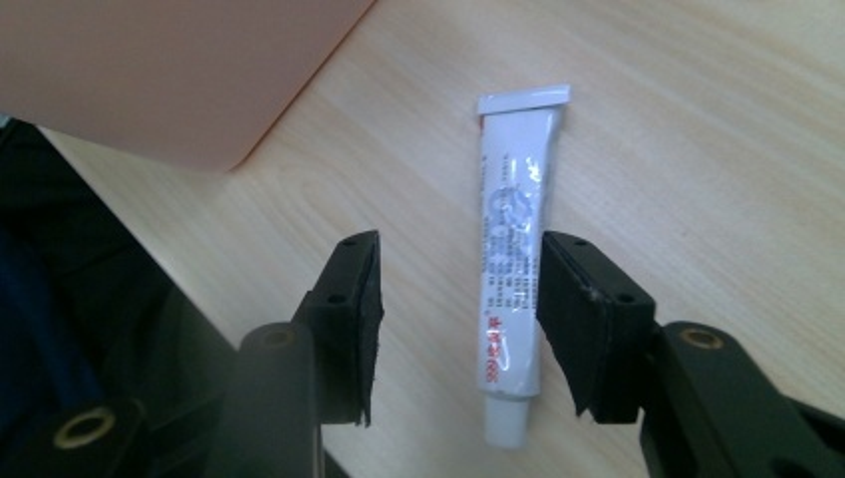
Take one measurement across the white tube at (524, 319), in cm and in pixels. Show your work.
Actual span ~ 12.6 cm
Opposite edges: (524, 90), (524, 443)
Span in the image = 443 - 90 = 353 px
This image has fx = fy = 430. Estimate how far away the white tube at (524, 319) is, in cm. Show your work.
Distance from the camera = focal length * actual span / span in the image = 430 * 12.6 / 353 = 15.3 cm
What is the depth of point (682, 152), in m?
0.154
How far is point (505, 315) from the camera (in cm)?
15.0
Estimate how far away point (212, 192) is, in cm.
19.5
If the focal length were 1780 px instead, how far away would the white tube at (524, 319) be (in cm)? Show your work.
Distance from the camera = focal length * actual span / span in the image = 1780 * 12.6 / 353 = 63.5 cm
